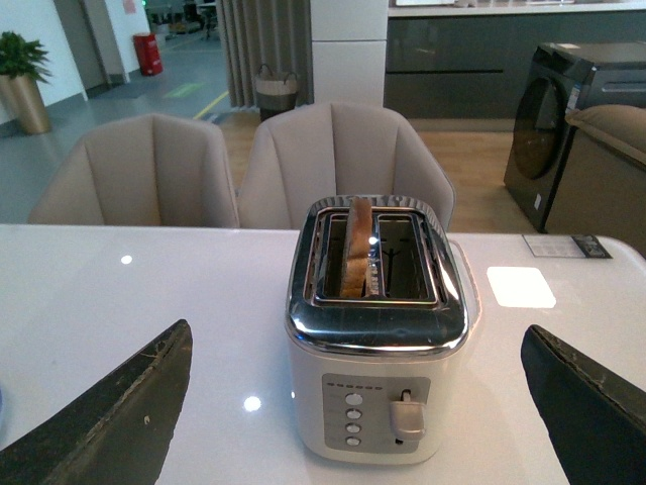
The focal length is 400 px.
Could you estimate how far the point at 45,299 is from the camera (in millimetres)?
646

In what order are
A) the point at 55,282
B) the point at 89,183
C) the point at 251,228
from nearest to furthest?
1. the point at 55,282
2. the point at 251,228
3. the point at 89,183

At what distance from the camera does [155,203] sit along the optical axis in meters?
0.953

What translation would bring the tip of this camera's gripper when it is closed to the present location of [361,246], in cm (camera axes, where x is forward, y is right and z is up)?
(25.9, 2.7, 2.3)

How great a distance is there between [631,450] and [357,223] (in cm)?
31.1

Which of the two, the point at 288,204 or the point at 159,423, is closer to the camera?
the point at 159,423

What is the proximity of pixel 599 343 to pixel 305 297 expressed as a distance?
45.4 cm

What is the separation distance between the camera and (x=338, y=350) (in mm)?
300

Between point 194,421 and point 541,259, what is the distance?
2.032ft

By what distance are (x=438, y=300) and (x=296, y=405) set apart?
6.42 inches

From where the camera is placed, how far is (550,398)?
89mm

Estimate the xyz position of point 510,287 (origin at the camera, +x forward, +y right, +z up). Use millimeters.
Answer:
(649, 303, -66)

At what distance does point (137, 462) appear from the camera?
3.01 inches

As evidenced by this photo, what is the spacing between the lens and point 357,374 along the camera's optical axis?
308mm

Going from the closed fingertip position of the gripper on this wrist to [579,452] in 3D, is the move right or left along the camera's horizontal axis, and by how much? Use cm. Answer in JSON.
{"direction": "right", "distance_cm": 4.4}

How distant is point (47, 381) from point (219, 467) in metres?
0.269

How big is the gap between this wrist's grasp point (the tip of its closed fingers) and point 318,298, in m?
0.240

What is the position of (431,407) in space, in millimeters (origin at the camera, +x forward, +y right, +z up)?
(327, 88, -131)

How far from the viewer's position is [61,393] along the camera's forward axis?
49.0 cm

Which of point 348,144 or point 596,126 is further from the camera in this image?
point 596,126

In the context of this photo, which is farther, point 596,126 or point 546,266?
point 596,126

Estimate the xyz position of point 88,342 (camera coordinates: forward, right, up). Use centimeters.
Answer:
(56.5, -33.3, -13.5)

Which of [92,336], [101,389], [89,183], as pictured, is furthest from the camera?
[89,183]

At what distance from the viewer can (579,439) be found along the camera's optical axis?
0.265 feet

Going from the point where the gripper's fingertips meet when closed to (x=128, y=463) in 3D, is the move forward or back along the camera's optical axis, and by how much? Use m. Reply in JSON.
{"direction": "back", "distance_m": 0.027}

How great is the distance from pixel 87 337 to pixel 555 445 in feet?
2.061

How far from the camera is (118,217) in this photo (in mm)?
951
